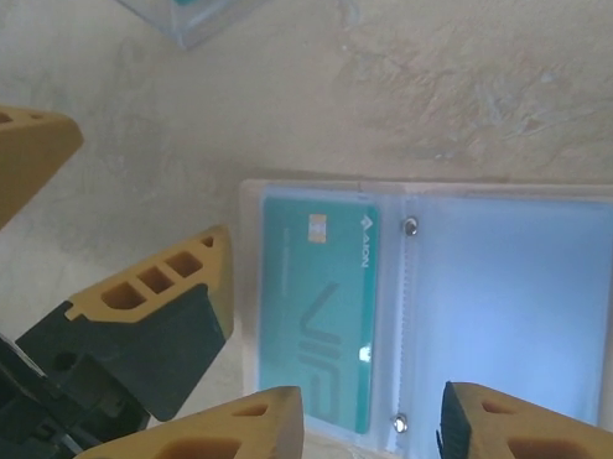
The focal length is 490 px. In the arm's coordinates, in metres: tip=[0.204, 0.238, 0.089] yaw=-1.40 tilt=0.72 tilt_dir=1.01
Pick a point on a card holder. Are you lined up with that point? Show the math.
Card holder: pixel (469, 253)
Spot straight below the gripper: (503, 335)
Gap right in the picture ~ -0.011 m
Gap up in the picture ~ 0.026 m
Picture right, in the arm's axes = (cos(yaw), sin(yaw)) = (cos(-1.40), sin(-1.40)) = (0.170, -0.985)
Picture up, in the arm's axes = (-sin(yaw), cos(yaw)) = (0.985, 0.170)
Move = gap right * picture right + gap up * picture up = -0.011 * (0.170, -0.985) + 0.026 * (0.985, 0.170) = (0.024, 0.015) m
Target = tip + move = (0.204, 0.238) + (0.024, 0.015) = (0.228, 0.253) m
Length of the move = sqrt(0.024**2 + 0.015**2) = 0.028 m
Lined up (within 0.02 m)? 0.028 >= 0.02, so no
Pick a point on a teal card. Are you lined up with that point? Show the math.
Teal card: pixel (318, 243)
Spot straight below the gripper: (503, 335)
Gap right in the picture ~ -0.071 m
Gap up in the picture ~ 0.029 m
Picture right, in the arm's axes = (cos(yaw), sin(yaw)) = (cos(-1.40), sin(-1.40)) = (0.170, -0.985)
Picture up, in the arm's axes = (-sin(yaw), cos(yaw)) = (0.985, 0.170)
Move = gap right * picture right + gap up * picture up = -0.071 * (0.170, -0.985) + 0.029 * (0.985, 0.170) = (0.016, 0.075) m
Target = tip + move = (0.204, 0.238) + (0.016, 0.075) = (0.220, 0.313) m
Length of the move = sqrt(0.016**2 + 0.075**2) = 0.077 m
Lined up (within 0.02 m)? 0.077 >= 0.02, so no
